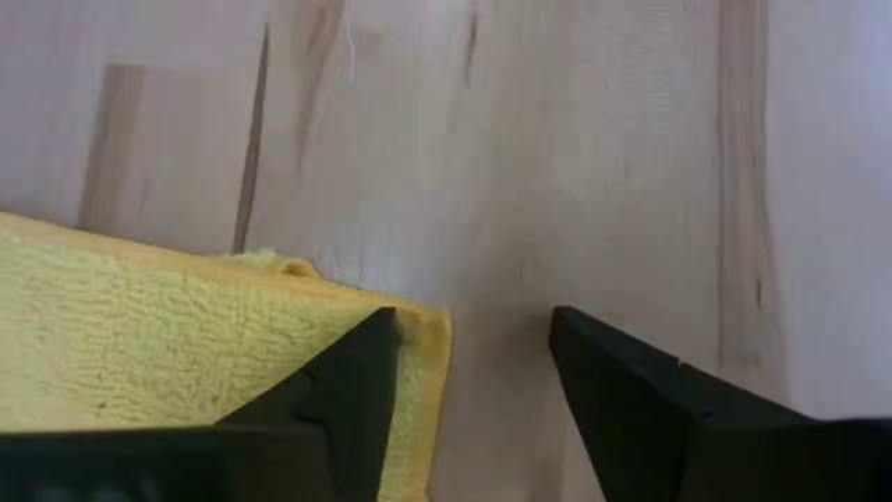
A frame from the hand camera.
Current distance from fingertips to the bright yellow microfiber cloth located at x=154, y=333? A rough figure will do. Around 3 in to the bright yellow microfiber cloth located at x=154, y=333.
